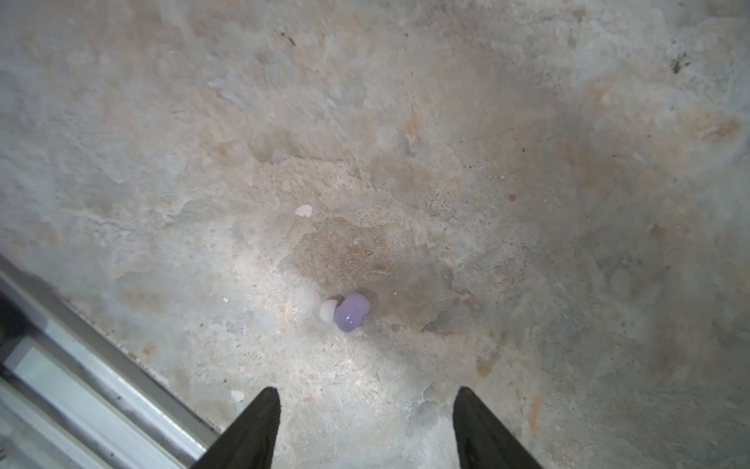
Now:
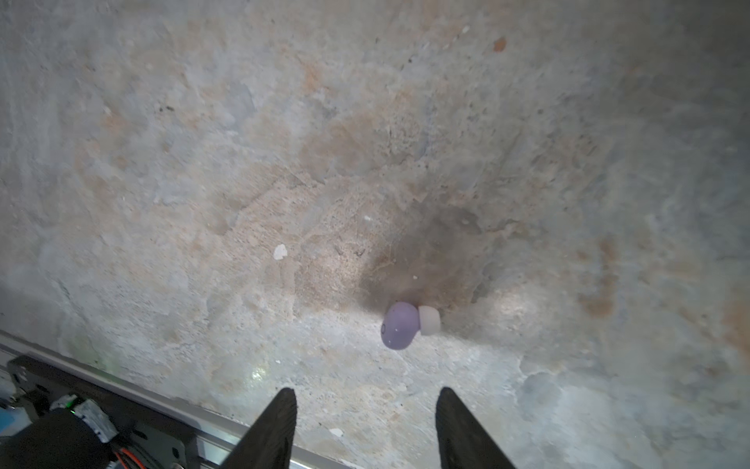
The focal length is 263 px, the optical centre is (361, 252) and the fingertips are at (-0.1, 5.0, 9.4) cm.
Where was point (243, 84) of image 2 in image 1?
[365, 84]
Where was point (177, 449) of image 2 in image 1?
out of view
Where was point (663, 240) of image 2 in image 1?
[526, 346]
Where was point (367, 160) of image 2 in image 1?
[413, 198]
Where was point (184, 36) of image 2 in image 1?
[345, 18]
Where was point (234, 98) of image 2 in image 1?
[351, 85]
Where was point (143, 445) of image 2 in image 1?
out of view
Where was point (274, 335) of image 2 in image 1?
[241, 273]
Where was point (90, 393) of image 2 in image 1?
out of view
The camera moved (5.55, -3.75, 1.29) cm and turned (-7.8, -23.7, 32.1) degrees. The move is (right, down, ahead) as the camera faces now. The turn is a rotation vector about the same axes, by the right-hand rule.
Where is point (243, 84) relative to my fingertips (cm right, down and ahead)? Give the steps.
Same point in image 1: (365, 84)
Lens distortion: small
Without the rotation = (365, 84) rotated by (7.8, 23.7, -32.1) degrees = (364, 22)
Parallax in x = 364 - 243 = 121 px
Pixels from centre = 364 - 361 = 3 px
Depth = (focal length * move right - pixels from centre * move ahead) / parallax = (263 * 5.55 - 3 * 1.29) / 121 = (1459.65 - 3.87) / 121 = 1455.78 / 121 = 12.0 cm
Right of the camera ≈ -5.5 cm
Down from the camera ≈ -7.2 cm
Offset = (right, down, depth) - fingertips = (-5.5, -7.2, 12.0) - (-0.1, 5.0, 9.4) = (-5.4, -12.2, 2.6) cm
Between the fingers? no
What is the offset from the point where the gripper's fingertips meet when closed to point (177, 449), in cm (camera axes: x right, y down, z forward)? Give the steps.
Same point in image 1: out of view, so can't triangulate
Estimated depth ≈ 19.8 cm
Right of the camera ≈ -13.9 cm
Down from the camera ≈ 13.8 cm
Offset = (right, down, depth) - fingertips = (-13.9, 13.8, 19.8) - (-0.1, 5.0, 9.4) = (-13.8, 8.8, 10.4) cm
Between the fingers? no
